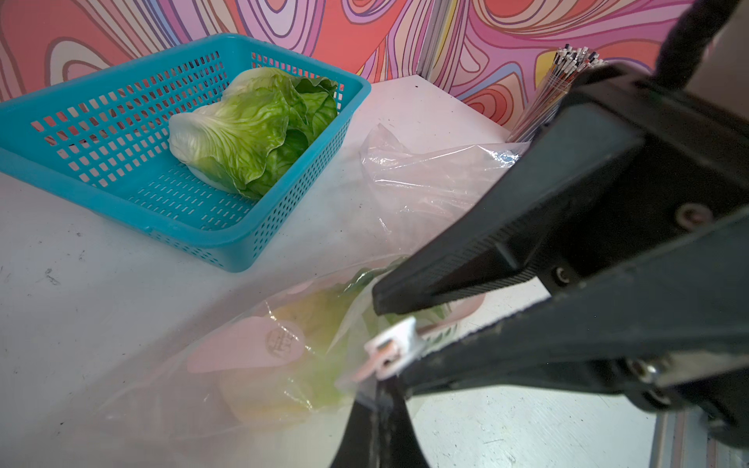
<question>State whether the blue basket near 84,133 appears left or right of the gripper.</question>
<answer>left</answer>
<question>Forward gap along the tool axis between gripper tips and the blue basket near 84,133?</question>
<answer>around 9.1 in</answer>
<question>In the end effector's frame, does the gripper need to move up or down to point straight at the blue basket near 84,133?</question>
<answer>up</answer>
